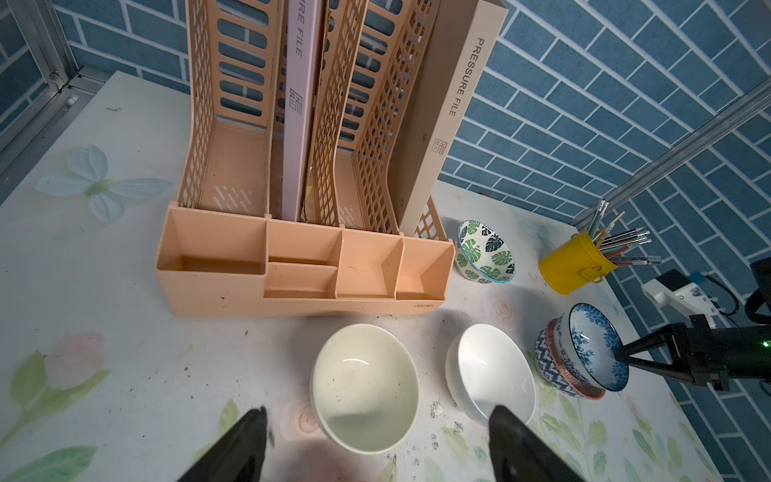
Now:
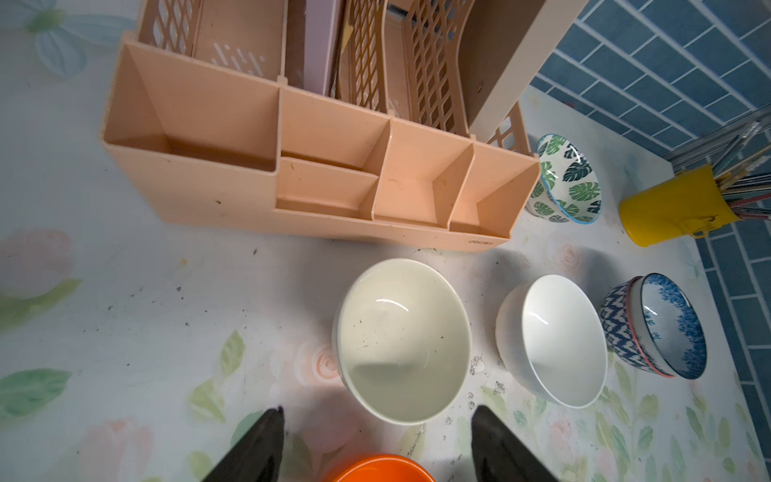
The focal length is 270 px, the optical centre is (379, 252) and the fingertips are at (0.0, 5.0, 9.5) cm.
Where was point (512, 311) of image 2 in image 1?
[453, 357]
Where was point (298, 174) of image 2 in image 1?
[279, 271]
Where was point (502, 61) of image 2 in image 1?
[409, 188]
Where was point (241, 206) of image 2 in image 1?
[238, 299]
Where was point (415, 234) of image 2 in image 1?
[371, 305]
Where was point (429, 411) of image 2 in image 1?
[391, 443]
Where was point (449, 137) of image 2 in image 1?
[385, 236]
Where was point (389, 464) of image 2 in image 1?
out of view
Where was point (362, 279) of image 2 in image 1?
[328, 344]
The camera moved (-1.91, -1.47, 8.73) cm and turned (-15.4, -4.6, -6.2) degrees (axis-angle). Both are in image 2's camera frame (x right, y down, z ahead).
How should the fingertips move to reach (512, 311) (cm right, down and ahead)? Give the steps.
Match in image 1: (453, 357)
Lens distortion: small
Without the rotation = (453, 357) rotated by (15.4, 4.6, 6.2) degrees = (463, 289)
Parallax in x = 463 - 512 = -49 px
Pixels from centre = 463 - 379 = 84 px
Depth = (focal length · move right - pixels from centre · move ahead) / parallax = (270 · (-1.91) - 84 · 8.73) / (-49) = (-515.7 - 733.32) / (-49) = -1249.02 / (-49) = 25.5 cm
Right of the camera ≈ 12.7 cm
Down from the camera ≈ 5.2 cm
From the fingertips = (right, down, depth) - fingertips = (12.7, 5.2, 25.5) - (0.0, 5.0, 9.5) = (12.7, 0.2, 16.0) cm
Between the fingers? no
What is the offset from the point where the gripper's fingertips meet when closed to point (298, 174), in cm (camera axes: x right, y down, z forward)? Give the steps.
Match in image 1: (279, 271)
Lens distortion: small, but non-square pixels can throw off triangulation
Depth by eye ≈ 21.0 cm
Right of the camera ≈ -6.3 cm
Down from the camera ≈ -5.7 cm
From the fingertips = (right, down, depth) - fingertips = (-6.3, -5.7, 21.0) - (0.0, 5.0, 9.5) = (-6.3, -10.7, 11.5) cm
Between the fingers? no
